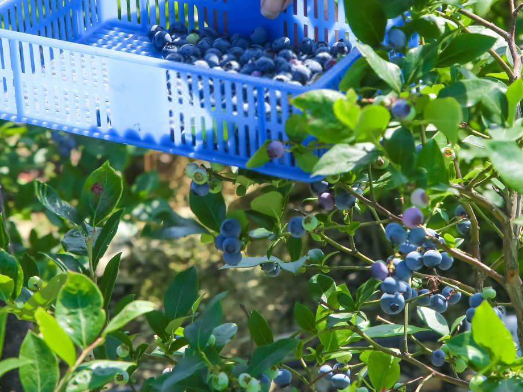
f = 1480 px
The distance of the blue plastic basket seen at 116,63 from the pile of picked blueberries seen at 249,53 is about 5.6 inches.
The overall length of the pile of picked blueberries seen at 249,53 works out to 6.0 inches.
